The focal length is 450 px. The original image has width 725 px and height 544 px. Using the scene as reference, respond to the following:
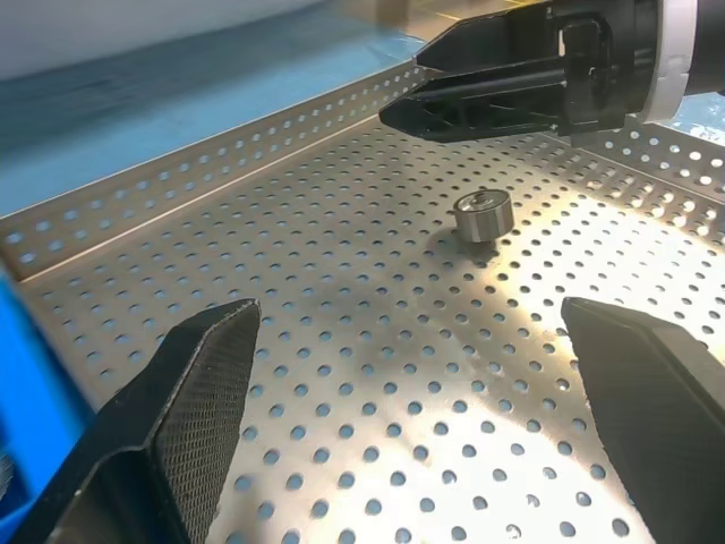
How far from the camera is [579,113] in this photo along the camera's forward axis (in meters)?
0.172

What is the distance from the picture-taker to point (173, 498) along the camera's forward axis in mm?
63

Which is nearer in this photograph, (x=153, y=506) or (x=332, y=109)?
(x=153, y=506)

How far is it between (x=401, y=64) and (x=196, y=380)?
42.1 centimetres

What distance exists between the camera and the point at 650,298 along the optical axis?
26.3cm

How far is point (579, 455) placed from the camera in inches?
7.69

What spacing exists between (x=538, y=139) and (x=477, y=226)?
179mm

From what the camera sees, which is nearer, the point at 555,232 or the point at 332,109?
the point at 555,232

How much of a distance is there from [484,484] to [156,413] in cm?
16.3

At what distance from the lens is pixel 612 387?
8.4 cm

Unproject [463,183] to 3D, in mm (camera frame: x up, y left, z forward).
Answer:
(71, -78, 351)

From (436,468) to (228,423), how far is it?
134 millimetres

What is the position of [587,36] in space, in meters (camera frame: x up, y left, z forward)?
(0.087, -0.082, 0.163)

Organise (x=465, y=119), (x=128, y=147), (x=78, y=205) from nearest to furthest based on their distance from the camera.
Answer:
(x=465, y=119) < (x=78, y=205) < (x=128, y=147)

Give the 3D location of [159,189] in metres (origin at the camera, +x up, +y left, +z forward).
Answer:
(0.058, 0.142, 0.309)

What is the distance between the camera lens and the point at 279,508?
180 mm

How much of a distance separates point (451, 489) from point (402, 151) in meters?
0.284

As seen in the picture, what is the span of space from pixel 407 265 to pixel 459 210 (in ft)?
0.157

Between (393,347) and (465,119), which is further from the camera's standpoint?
(393,347)

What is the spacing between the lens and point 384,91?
428mm

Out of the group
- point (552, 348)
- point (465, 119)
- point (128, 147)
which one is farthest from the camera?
point (128, 147)

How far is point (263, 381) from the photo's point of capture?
0.728ft

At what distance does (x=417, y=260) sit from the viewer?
0.287 meters
